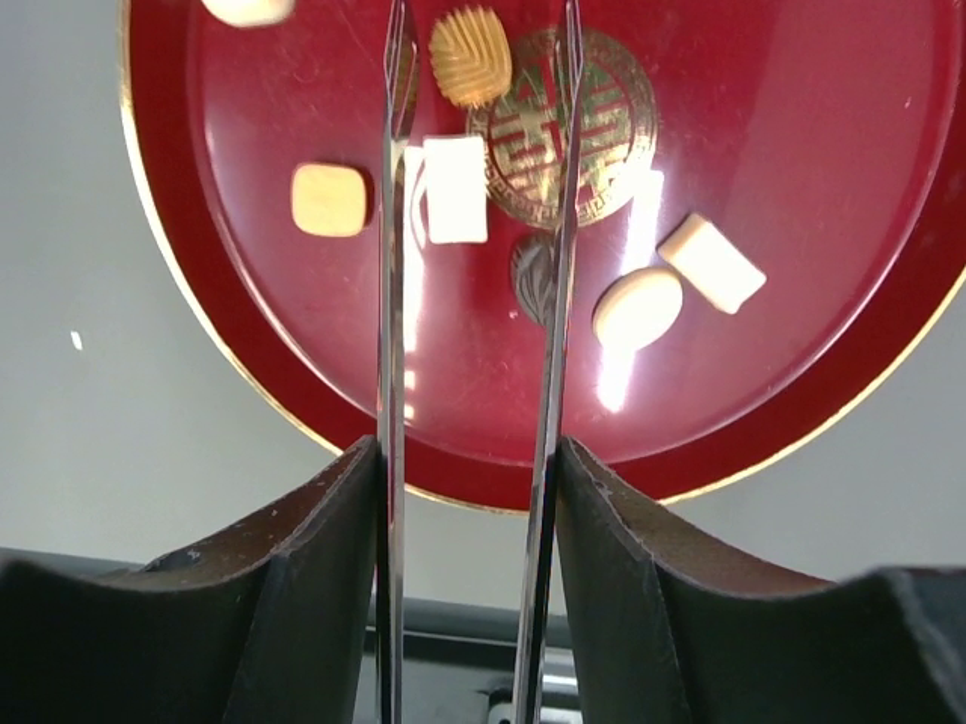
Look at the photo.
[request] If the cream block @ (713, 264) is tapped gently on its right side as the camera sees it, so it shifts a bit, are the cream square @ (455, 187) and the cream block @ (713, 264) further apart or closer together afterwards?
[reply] closer together
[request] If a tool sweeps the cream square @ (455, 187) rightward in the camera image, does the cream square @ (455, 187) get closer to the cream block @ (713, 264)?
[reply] yes
